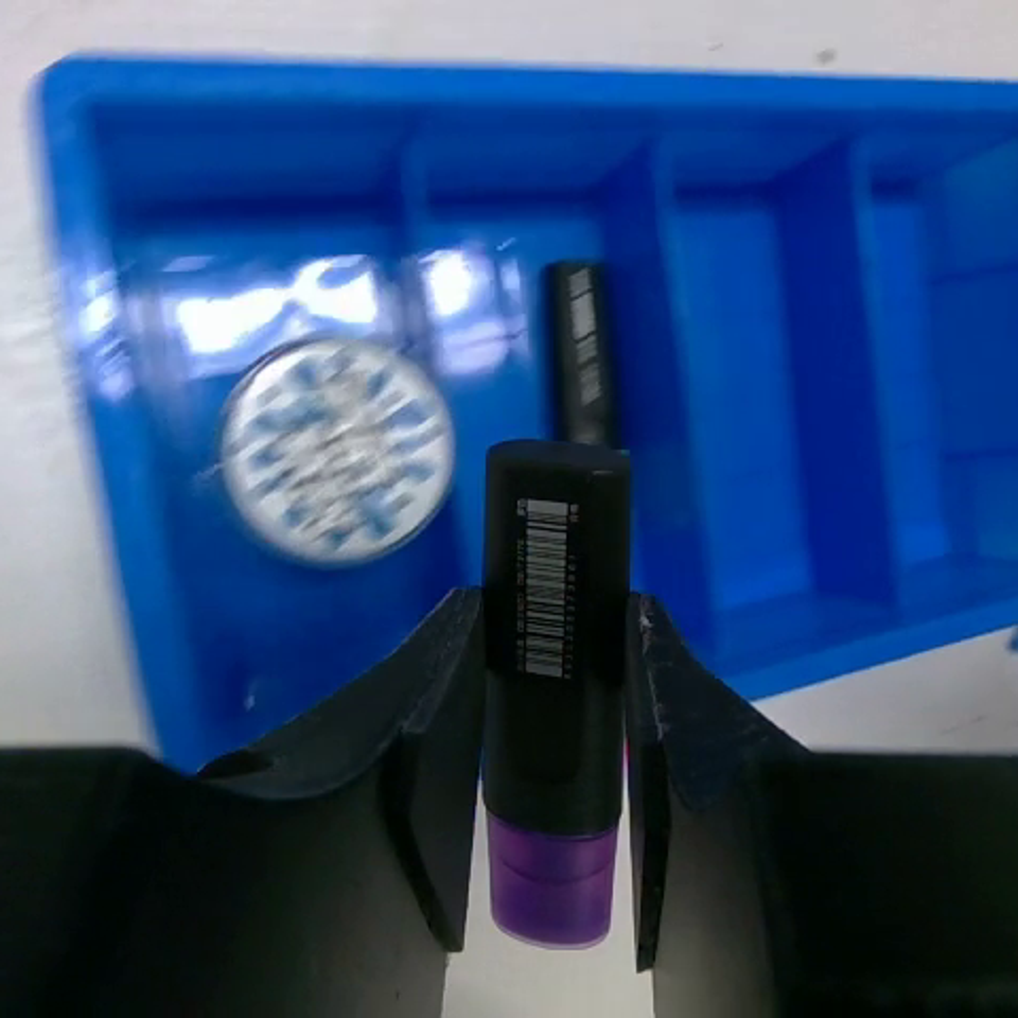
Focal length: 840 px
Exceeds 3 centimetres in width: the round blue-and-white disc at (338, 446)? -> Yep
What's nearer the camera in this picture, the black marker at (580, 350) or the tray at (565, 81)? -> The tray is in front.
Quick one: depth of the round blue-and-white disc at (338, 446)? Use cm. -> Maybe 22.8 centimetres.
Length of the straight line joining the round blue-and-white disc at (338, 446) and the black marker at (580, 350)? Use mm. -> That's roughly 114 millimetres.
